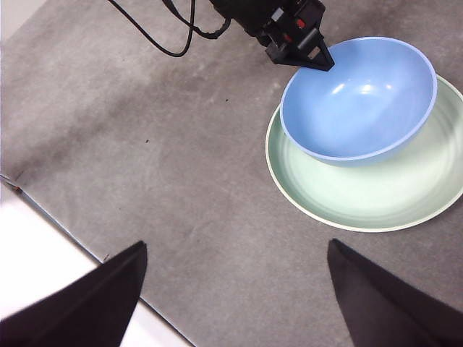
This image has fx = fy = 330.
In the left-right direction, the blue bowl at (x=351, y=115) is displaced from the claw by 12cm to the right.
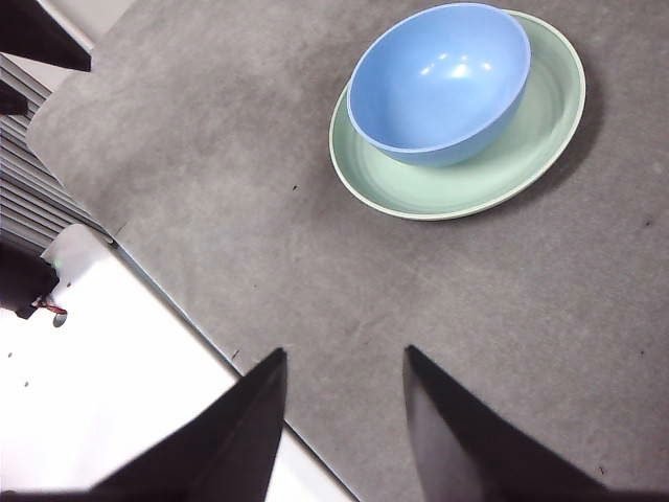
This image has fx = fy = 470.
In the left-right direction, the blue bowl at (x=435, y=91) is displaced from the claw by 8cm to the right.
